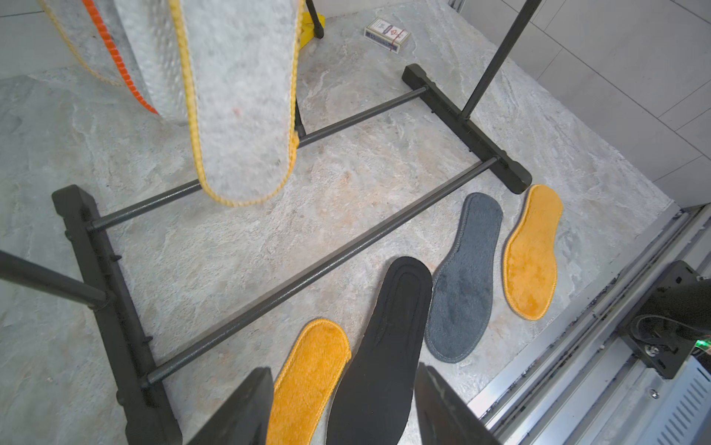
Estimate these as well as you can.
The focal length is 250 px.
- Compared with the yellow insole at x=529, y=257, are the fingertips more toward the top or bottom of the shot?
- Bottom.
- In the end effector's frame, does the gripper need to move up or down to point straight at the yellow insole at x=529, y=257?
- Down.
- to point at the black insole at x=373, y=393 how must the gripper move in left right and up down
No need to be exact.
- 30 millimeters right, then 172 millimeters down.
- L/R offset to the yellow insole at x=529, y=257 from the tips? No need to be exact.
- 271 millimeters right.
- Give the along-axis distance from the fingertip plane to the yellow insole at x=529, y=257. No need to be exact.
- 247 millimeters.
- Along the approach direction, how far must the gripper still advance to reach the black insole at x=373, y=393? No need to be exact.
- 100 millimeters.
